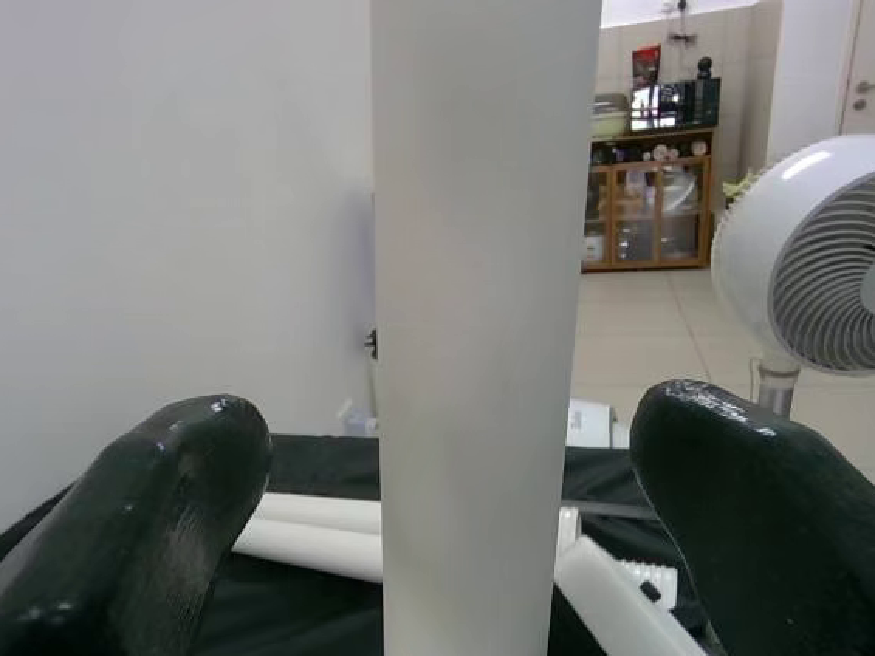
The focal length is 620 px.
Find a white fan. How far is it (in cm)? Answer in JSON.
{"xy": [823, 263], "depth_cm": 59.1}
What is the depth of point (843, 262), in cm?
58.8
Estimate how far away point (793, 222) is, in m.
0.587
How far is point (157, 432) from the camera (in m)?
0.077
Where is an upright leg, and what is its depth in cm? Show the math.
Pixel: (474, 310)
Edges: (380, 371), (570, 371)
Size in the image = 570 - 380 = 190 px
Real size ≈ 3.1 cm
Depth = focal length × real size / size in the image = 620 × 3.1 / 190 = 10.1 cm
